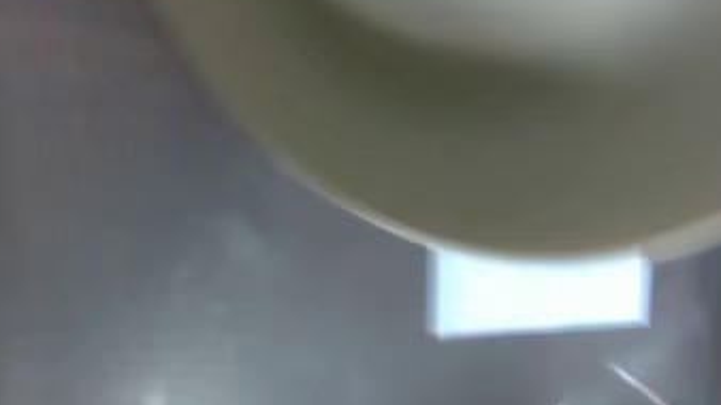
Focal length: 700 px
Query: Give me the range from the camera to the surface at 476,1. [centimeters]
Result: About 19.1 centimeters.
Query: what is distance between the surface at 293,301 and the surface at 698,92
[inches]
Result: About 4.7 inches.
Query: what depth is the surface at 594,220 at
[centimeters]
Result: About 13.6 centimeters.
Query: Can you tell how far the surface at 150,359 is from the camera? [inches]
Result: About 8.2 inches.
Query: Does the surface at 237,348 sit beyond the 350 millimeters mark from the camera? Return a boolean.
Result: False
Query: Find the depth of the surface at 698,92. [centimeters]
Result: About 15.6 centimeters.
